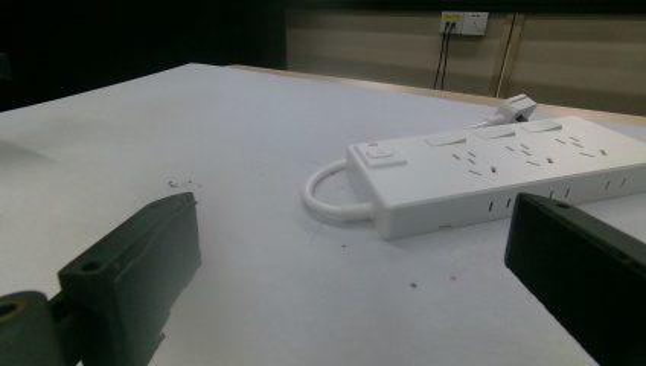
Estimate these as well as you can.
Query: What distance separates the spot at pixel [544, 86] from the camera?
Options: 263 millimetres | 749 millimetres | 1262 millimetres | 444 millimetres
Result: 1262 millimetres
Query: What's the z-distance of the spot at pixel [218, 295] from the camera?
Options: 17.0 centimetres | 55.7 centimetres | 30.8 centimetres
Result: 17.0 centimetres
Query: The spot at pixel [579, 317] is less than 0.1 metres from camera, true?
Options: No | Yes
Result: Yes
